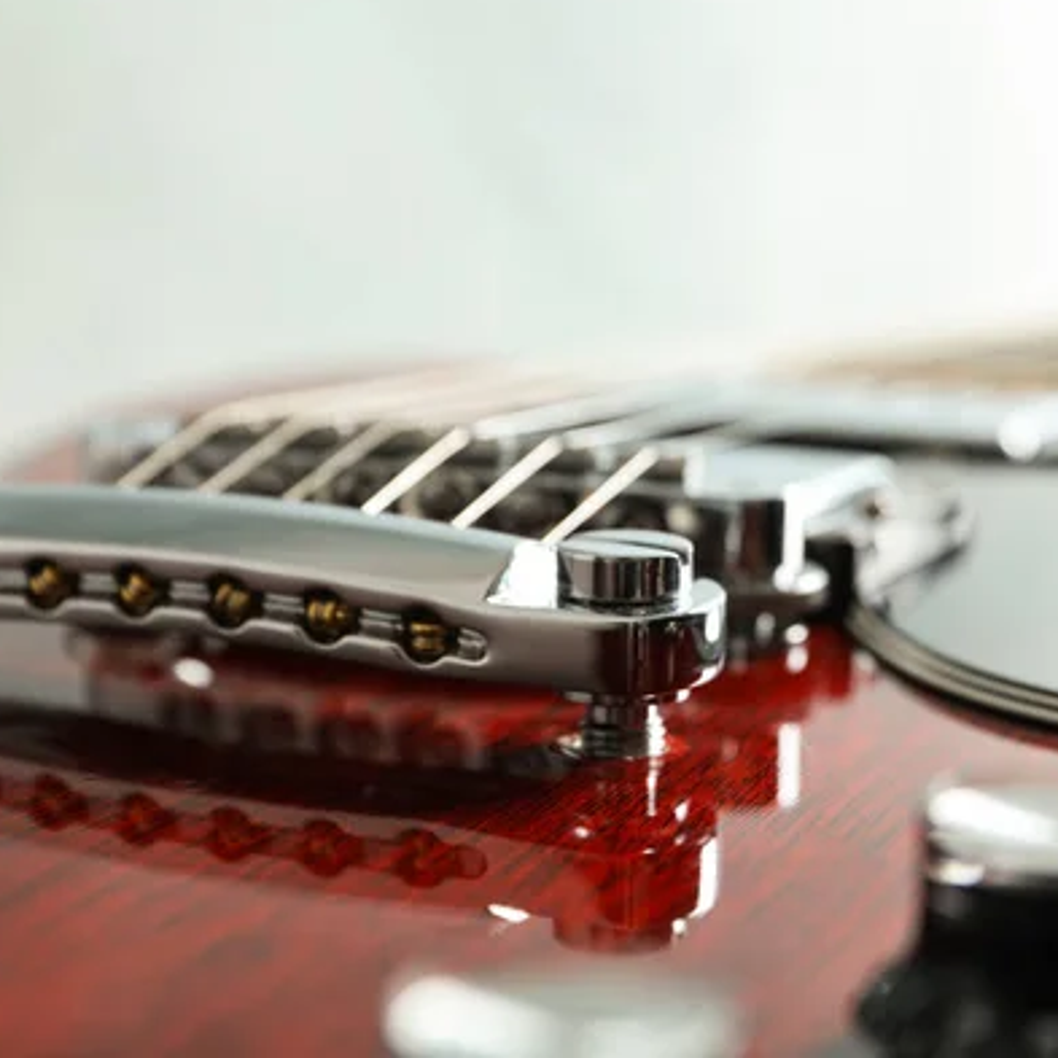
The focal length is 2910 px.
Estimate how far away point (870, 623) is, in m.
0.322
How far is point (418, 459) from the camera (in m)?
0.341
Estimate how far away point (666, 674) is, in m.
0.268
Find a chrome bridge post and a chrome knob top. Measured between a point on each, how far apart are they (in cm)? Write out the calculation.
Chrome bridge post: at (623, 593), depth ≈ 26.8 cm
Chrome knob top: at (1056, 838), depth ≈ 20.6 cm
Gap across the image ≈ 3.5 cm
Depth gap = 26.8 - 20.6 = 6.2 cm
Total distance = √(gap across the image² + depth gap²) = √(3.5² + 6.2²) = 7.1 cm
